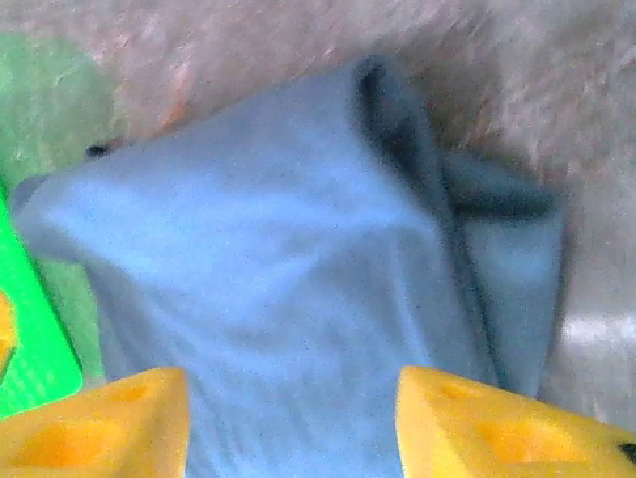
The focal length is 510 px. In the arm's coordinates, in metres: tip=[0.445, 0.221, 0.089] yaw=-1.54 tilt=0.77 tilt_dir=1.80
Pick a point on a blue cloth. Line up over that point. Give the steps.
Blue cloth: at (351, 261)
Where the gripper would land: (444, 251)
Error right in the picture ~ -0.024 m
Error up in the picture ~ -0.014 m
Picture right, in the arm's axes = (cos(yaw), sin(yaw)) = (cos(-1.54), sin(-1.54)) = (0.031, -1.000)
Picture up, in the arm's axes = (-sin(yaw), cos(yaw)) = (1.000, 0.031)
Move = error right * picture right + error up * picture up = -0.024 * (0.031, -1.000) + (-0.014) * (1.000, 0.031) = (-0.015, 0.024) m
Target = tip + move = (0.445, 0.221) + (-0.015, 0.024) = (0.430, 0.245) m
Distance to move = sqrt((-0.015)**2 + 0.024**2) = 0.028 m
Lined up already (within 0.02 m)? 0.028 >= 0.02, so no
